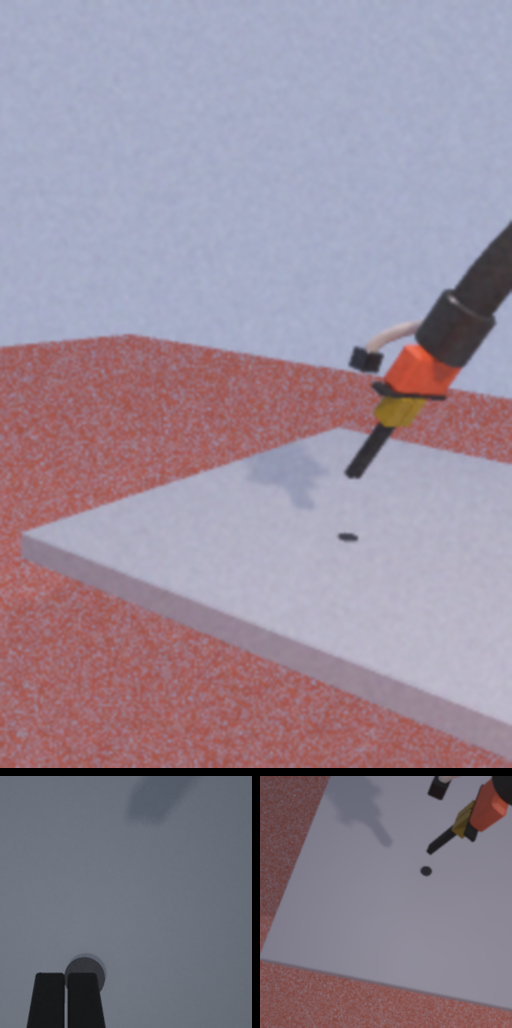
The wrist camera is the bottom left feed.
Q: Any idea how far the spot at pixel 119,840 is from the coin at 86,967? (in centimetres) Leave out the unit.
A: 7.5
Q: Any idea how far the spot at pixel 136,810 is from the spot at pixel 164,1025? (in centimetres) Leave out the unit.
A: 12.0
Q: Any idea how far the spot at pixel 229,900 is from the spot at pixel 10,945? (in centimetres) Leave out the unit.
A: 12.3
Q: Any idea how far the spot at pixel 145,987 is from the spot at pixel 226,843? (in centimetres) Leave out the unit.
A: 9.1
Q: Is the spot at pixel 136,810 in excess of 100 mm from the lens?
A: Yes.
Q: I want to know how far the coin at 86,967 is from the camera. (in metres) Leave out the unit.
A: 0.174
